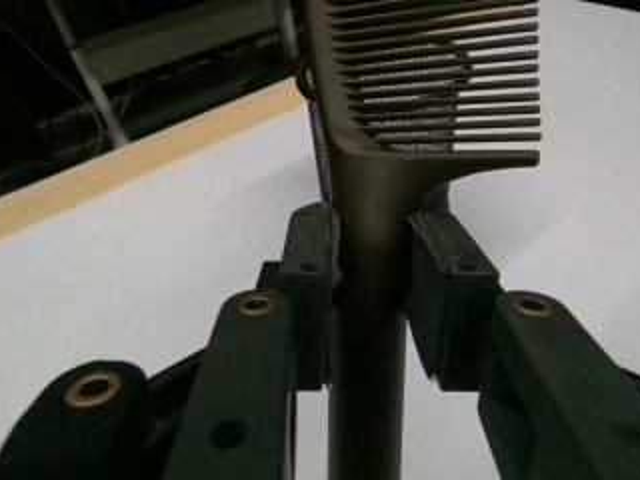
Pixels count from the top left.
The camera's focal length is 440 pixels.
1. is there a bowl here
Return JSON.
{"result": false}
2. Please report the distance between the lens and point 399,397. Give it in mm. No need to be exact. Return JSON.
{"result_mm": 106}
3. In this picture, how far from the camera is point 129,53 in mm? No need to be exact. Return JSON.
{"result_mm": 1479}
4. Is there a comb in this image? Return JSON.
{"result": true}
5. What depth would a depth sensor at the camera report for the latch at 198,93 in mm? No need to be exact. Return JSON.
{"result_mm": null}
